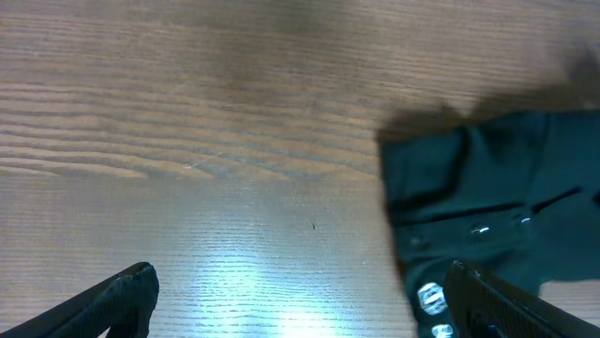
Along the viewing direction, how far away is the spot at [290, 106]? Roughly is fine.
295 mm

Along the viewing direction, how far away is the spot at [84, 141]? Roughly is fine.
272 mm

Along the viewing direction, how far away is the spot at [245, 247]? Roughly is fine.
290 mm

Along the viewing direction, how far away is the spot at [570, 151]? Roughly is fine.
284 mm

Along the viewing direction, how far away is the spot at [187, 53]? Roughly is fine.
283 mm

